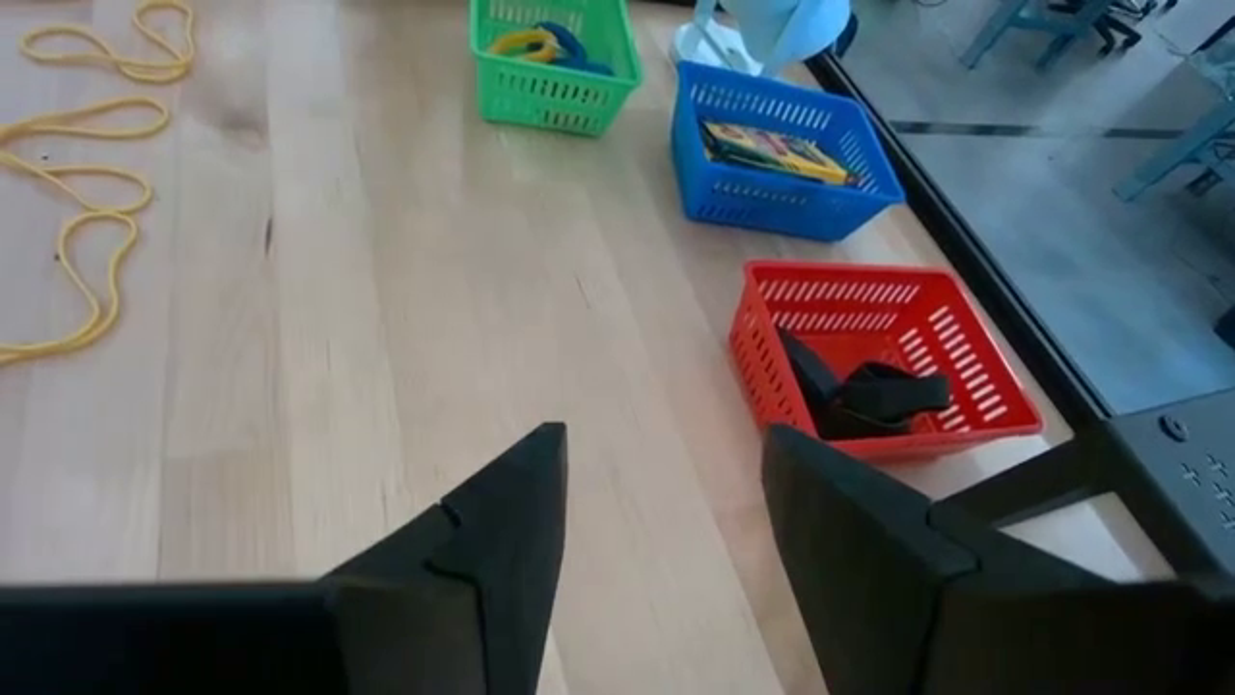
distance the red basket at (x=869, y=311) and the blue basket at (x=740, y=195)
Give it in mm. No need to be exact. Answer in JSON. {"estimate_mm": 112}
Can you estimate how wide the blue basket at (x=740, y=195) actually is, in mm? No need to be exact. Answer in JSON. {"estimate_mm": 158}
